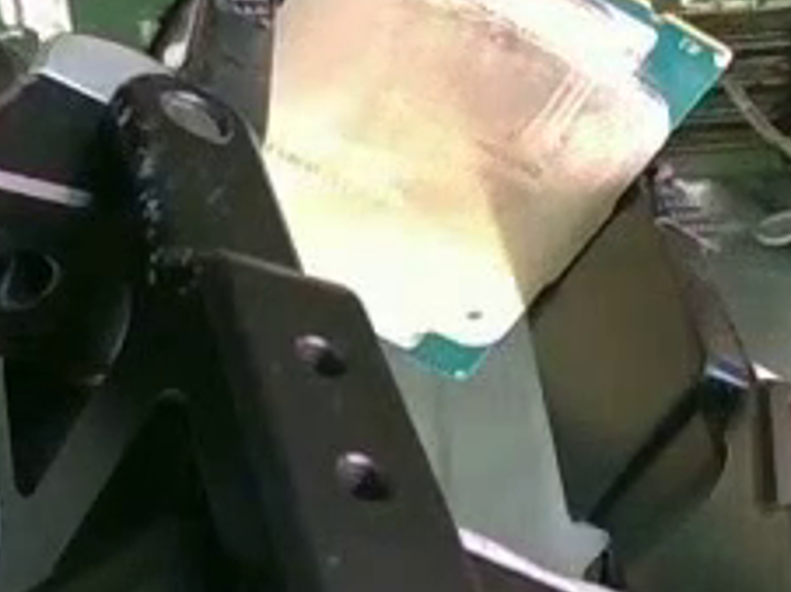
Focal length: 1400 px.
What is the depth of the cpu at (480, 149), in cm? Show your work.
True size ≈ 4.1 cm
Edge pixels: (273, 28), (602, 220)
Apparent size = sqrt((602 - 273)^2 + (220 - 28)^2) = 381 px
Distance from the camera = focal length * true size / apparent size = 1400 * 4.1 / 381 = 15.1 cm
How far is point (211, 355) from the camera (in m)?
0.084
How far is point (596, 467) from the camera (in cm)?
13.2
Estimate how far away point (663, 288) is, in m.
0.136
